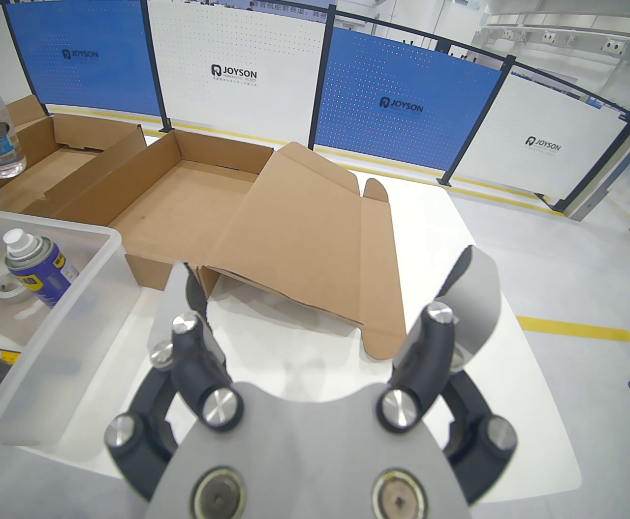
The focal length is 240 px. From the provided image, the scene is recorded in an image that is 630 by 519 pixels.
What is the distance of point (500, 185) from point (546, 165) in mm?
416

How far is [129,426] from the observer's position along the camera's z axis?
0.198ft

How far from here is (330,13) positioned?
1.662 meters

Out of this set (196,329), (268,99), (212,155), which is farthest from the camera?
(268,99)

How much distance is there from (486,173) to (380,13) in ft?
5.852

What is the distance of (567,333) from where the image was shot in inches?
49.97

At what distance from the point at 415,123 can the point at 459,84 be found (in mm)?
432

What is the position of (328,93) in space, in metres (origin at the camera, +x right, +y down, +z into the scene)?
(0.118, -1.375, 2.037)

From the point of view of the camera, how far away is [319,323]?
30.3 cm

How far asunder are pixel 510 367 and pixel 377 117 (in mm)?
2313

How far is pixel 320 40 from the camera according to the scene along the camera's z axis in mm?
1775

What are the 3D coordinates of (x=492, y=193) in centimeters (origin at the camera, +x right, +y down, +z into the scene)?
(184.4, -58.4, 237.7)

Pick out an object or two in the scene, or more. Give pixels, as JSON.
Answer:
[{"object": "spray can", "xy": [41, 269]}]

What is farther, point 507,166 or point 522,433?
point 507,166

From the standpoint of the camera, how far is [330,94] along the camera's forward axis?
2.036 m

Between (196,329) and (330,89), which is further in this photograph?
(330,89)

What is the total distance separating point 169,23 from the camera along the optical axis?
1.742 meters

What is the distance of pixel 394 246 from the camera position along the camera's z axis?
1.373ft
